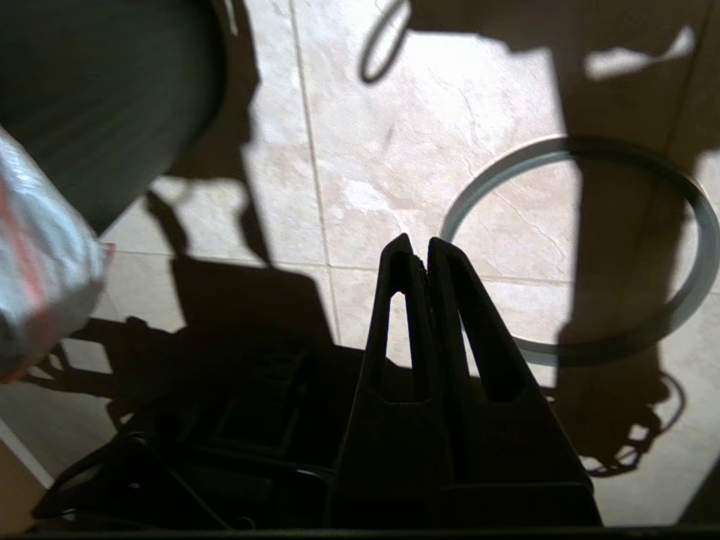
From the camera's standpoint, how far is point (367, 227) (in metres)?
0.49

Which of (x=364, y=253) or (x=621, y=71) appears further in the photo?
(x=364, y=253)

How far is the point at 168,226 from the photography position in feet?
1.81

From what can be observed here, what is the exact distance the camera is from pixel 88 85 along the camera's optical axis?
0.26 meters

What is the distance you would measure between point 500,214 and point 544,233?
0.05 meters

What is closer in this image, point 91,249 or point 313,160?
point 91,249

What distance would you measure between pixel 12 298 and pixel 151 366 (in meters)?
0.53

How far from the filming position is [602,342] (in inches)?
20.08

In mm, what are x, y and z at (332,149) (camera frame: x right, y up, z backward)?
(-25, 111, -449)

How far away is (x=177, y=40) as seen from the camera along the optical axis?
13.65 inches

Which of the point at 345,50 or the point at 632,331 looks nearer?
the point at 345,50

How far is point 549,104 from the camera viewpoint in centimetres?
38.0

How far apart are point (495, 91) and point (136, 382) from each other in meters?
0.67

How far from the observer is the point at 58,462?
1002mm

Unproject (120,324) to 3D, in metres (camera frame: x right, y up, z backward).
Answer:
(-0.327, -0.075, -0.679)

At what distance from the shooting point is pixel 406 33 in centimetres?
37.4

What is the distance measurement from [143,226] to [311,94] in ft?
0.87

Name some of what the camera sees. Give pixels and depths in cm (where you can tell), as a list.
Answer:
- grey rim ring [712,241]
- bin [130,112]: 29.5 cm
